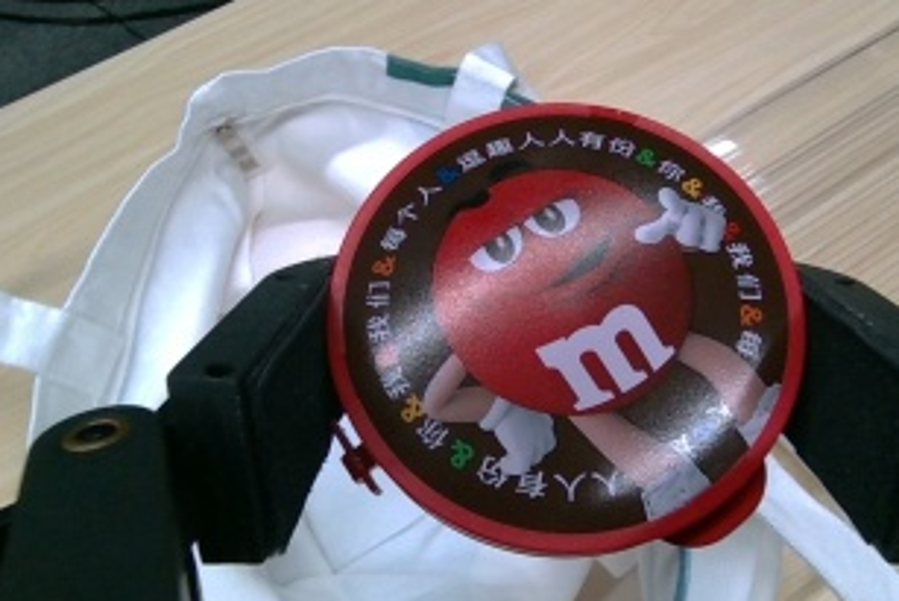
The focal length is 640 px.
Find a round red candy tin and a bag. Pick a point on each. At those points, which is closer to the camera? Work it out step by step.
Round red candy tin: pixel (569, 312), depth ≈ 8.9 cm
Bag: pixel (385, 584), depth ≈ 26.6 cm
Depths: 8.9 < 26.6
Answer: round red candy tin
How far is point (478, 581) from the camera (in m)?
0.265
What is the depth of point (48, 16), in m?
1.290
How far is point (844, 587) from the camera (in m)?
0.194
